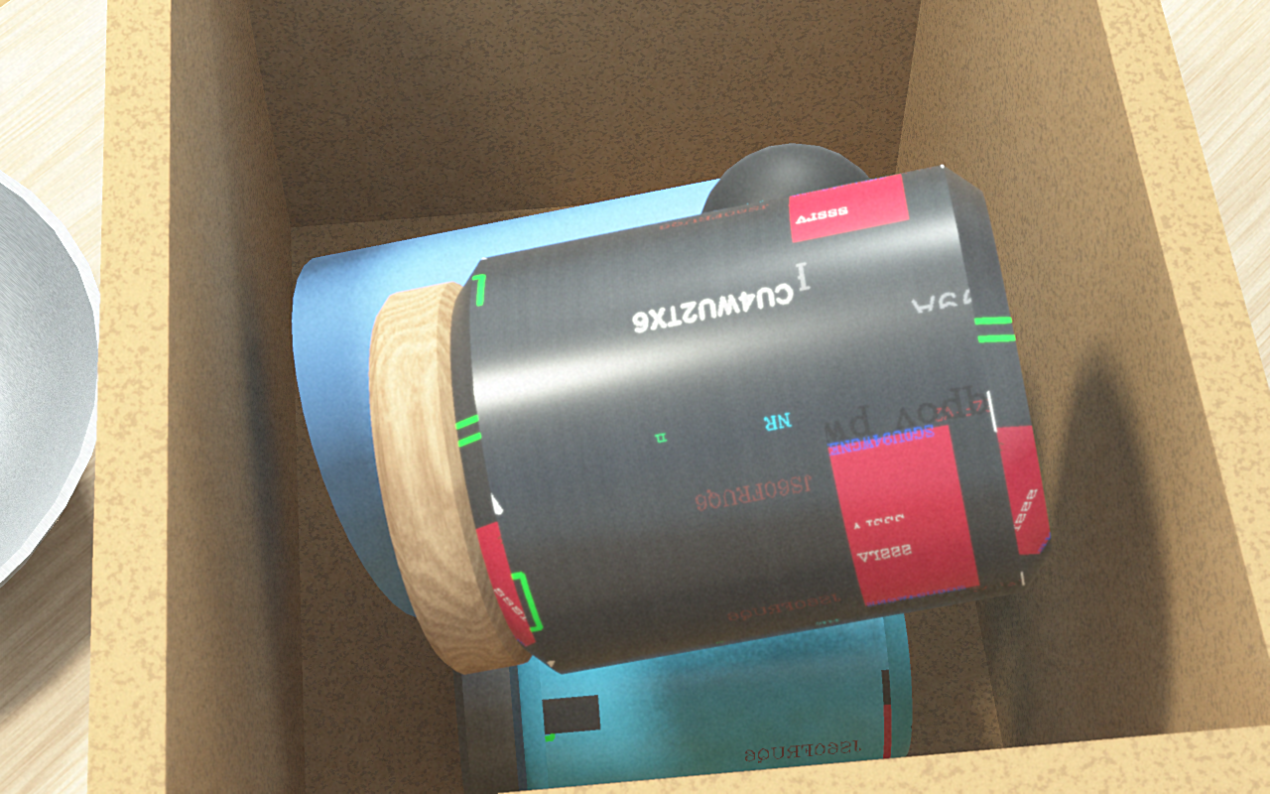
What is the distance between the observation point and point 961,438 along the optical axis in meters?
0.410

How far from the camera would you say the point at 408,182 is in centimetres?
69.6

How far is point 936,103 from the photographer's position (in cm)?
64.2

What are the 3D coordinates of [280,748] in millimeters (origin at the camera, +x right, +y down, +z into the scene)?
(-81, 80, 561)

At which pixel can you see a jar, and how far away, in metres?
(709,430), 0.414 metres

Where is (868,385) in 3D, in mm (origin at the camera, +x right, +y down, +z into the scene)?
(39, -2, 411)

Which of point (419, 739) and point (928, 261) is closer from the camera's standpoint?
point (928, 261)

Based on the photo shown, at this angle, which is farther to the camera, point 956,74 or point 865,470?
point 956,74

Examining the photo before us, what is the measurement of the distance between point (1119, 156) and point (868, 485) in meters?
0.093

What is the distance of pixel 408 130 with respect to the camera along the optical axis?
26.65 inches

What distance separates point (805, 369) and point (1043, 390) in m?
0.144

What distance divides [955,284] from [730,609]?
0.070 meters

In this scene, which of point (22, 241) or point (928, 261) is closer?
point (928, 261)

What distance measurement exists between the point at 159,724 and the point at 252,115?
262 mm

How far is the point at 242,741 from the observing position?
1.603 ft

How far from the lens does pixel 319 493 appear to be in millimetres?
661

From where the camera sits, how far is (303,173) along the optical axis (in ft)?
2.258

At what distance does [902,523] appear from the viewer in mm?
417
